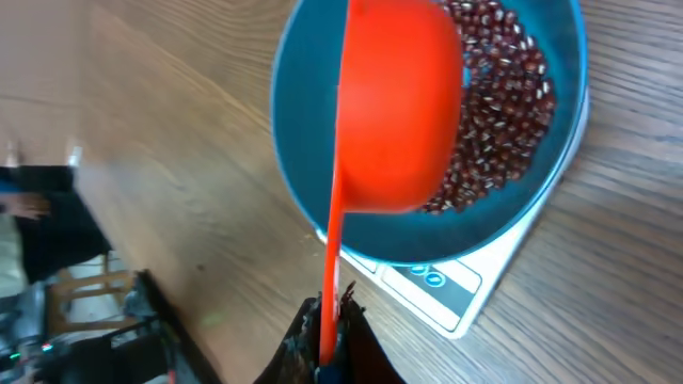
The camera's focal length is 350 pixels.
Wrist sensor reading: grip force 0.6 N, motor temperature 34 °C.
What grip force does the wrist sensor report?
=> The grip force is 0.6 N.
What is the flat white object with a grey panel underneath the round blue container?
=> It is a digital kitchen scale.
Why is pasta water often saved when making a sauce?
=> Its starch helps thicken the sauce
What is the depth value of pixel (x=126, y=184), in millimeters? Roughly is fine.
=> I'd estimate 636 mm.
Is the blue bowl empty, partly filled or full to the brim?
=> Partly filled
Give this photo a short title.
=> Red Scoop Over a Bowl of Beans
